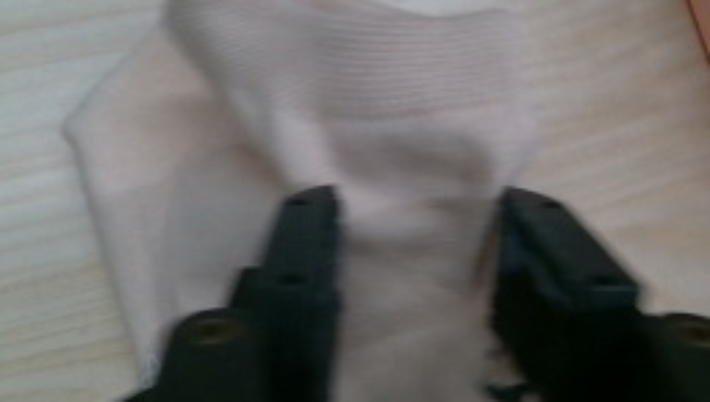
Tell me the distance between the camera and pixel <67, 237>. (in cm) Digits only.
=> 15.5
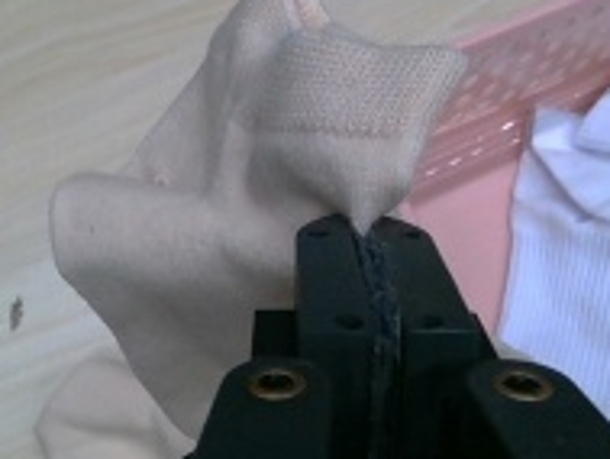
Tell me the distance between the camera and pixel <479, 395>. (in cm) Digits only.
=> 7.2
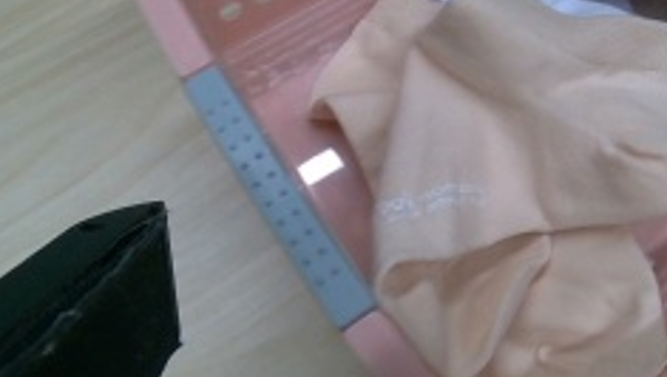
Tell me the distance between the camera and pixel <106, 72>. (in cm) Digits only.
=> 27.3
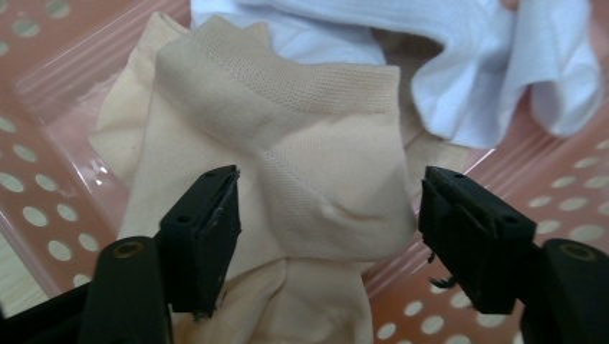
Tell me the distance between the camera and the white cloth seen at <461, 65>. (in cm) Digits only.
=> 12.6
